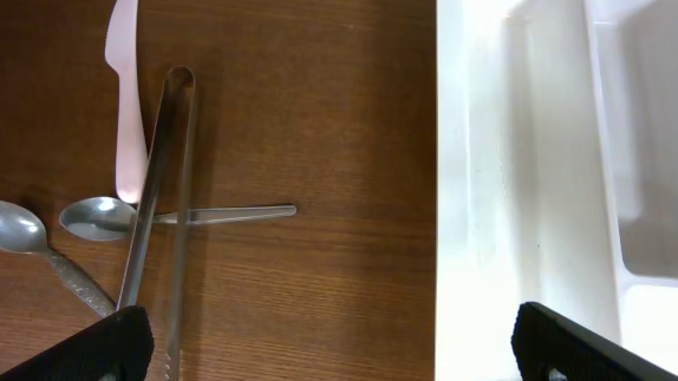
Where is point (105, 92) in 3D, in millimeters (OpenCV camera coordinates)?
(-163, -69, 264)

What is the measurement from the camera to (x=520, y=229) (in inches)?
9.66

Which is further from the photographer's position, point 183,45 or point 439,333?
point 183,45

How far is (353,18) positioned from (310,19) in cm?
3.2

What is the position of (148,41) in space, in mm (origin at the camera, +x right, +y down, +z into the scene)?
(-139, -108, 276)

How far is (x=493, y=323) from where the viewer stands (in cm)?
23.1

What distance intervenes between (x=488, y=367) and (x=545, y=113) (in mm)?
165

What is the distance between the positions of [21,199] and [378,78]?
0.25 meters

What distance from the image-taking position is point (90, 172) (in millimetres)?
250

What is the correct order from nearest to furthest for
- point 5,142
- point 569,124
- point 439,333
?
point 439,333
point 569,124
point 5,142

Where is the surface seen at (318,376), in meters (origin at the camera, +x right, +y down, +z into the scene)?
(-0.012, 0.108, 0.222)

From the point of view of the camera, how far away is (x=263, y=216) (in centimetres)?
24.5

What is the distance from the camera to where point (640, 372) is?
0.06 metres

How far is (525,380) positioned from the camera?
0.302 feet

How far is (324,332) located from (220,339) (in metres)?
0.06

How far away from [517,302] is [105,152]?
28.2 cm

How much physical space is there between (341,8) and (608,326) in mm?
262

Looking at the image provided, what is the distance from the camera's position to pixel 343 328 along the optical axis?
22.9 centimetres

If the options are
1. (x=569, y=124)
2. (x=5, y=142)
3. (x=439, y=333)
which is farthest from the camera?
(x=5, y=142)

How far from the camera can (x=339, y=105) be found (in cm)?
26.6

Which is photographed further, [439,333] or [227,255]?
[227,255]

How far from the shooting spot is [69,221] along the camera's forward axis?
22.3 centimetres
